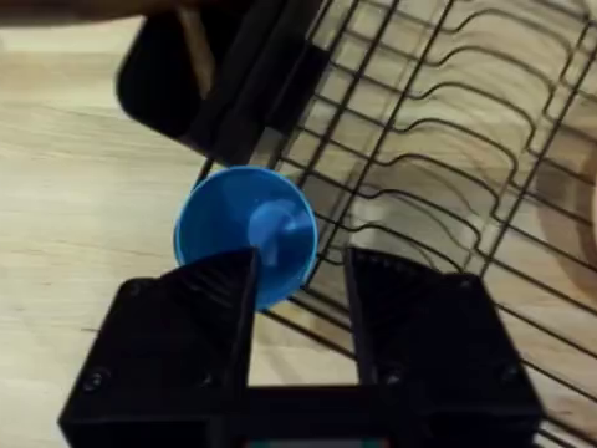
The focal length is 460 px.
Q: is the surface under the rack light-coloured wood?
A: yes, it looks like light wood
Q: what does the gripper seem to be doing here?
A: picking up or placing a blue cup
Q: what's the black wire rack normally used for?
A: drying dishes
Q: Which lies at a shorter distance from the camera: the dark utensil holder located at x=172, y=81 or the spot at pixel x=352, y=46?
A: The dark utensil holder located at x=172, y=81.
